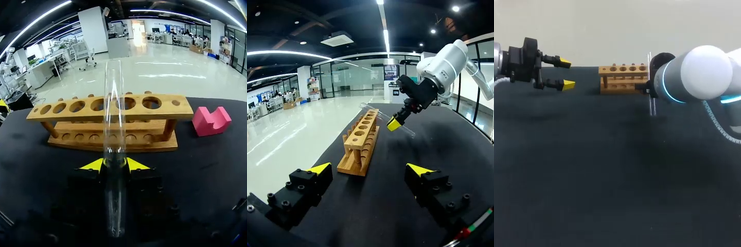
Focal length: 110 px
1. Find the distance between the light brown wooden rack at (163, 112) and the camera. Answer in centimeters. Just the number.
10
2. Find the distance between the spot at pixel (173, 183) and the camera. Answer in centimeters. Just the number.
13
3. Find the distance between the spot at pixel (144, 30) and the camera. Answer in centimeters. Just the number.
416
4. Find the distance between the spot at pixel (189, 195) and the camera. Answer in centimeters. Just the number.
11
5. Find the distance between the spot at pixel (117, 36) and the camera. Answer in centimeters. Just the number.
292
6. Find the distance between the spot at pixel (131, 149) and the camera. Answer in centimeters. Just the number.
16
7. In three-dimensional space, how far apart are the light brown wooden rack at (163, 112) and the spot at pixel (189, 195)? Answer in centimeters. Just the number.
13
